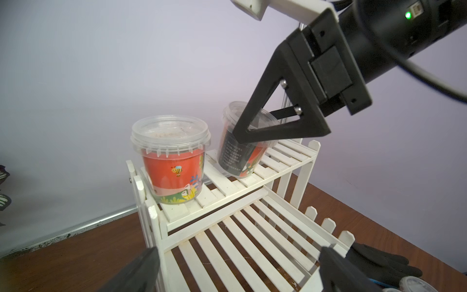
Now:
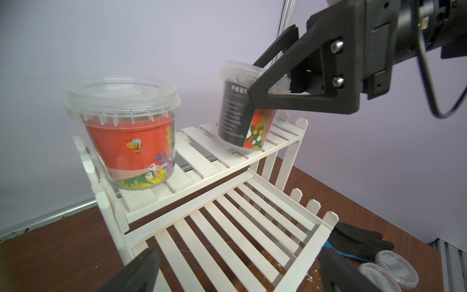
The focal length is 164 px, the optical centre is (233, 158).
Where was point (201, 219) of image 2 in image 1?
[220, 233]
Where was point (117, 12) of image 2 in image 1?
[154, 53]
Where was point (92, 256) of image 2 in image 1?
[121, 262]
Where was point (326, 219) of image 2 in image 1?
[341, 238]
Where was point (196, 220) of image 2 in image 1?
[215, 233]
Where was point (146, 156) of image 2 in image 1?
[183, 178]
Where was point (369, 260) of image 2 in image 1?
[392, 285]
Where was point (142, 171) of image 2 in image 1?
[179, 189]
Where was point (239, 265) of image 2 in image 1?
[255, 279]
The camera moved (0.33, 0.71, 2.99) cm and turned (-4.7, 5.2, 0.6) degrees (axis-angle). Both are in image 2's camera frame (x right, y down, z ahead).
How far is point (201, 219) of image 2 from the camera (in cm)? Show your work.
Same point in image 1: (220, 233)
Lens distortion: small, but non-square pixels can throw off triangulation
Estimated depth ≈ 29.0 cm
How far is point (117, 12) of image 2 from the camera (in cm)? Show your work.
Same point in image 1: (154, 53)
Lens distortion: small, but non-square pixels can throw off triangulation
Estimated depth ≈ 33.8 cm
